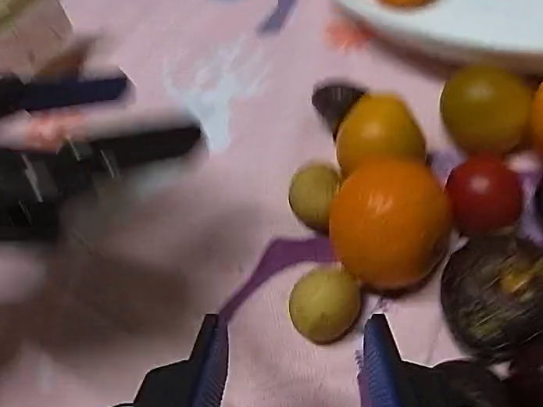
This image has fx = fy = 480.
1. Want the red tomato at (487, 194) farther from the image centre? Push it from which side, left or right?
left
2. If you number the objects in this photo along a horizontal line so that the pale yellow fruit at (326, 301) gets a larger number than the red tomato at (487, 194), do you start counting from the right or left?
right
